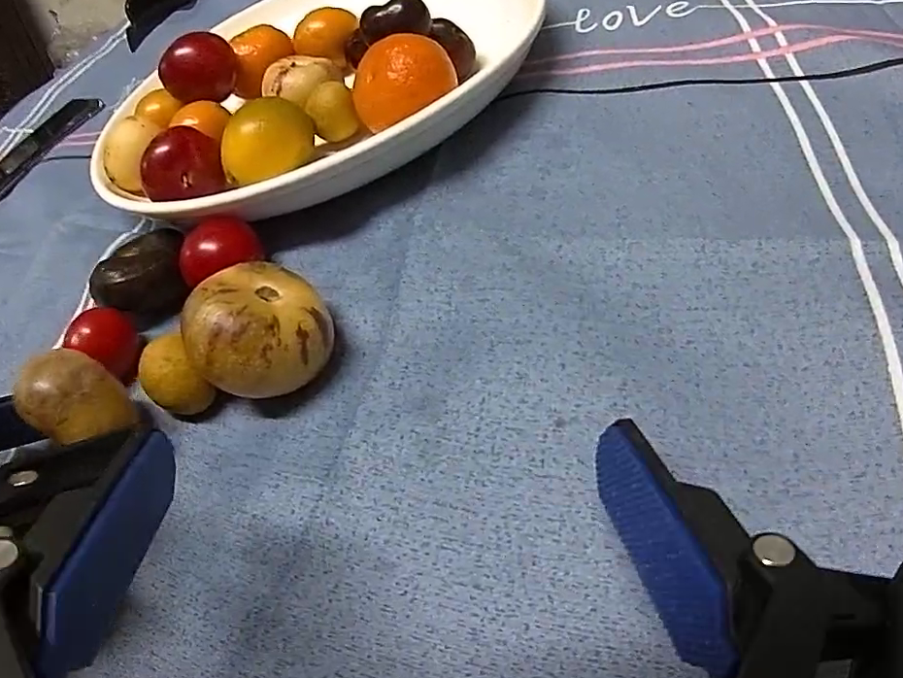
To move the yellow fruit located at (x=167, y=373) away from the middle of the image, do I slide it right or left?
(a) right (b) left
(b) left
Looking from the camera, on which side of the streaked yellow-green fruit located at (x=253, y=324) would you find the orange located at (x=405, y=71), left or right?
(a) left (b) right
(b) right
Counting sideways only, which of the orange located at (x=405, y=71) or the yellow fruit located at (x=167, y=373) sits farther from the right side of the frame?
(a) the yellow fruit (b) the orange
(a) the yellow fruit
